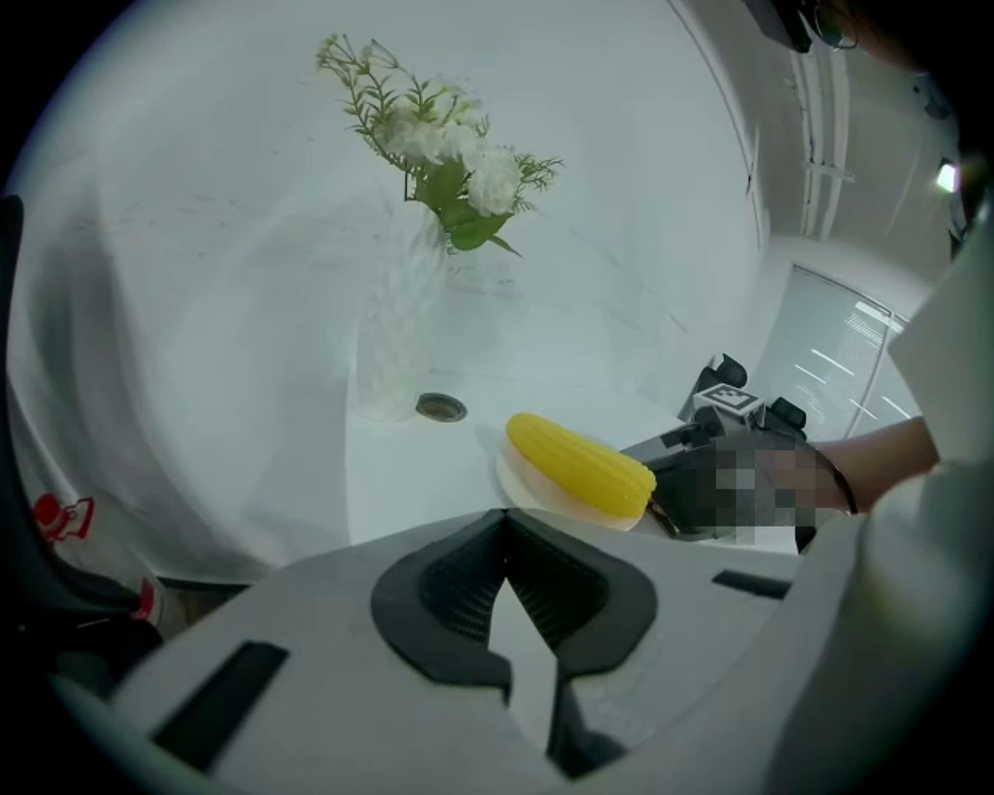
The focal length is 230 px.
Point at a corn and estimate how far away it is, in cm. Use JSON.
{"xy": [598, 475], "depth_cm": 17.7}
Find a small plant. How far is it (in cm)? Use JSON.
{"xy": [477, 180], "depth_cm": 12.4}
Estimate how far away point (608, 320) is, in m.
0.538
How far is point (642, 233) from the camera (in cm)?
45.8
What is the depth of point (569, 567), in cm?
6.5
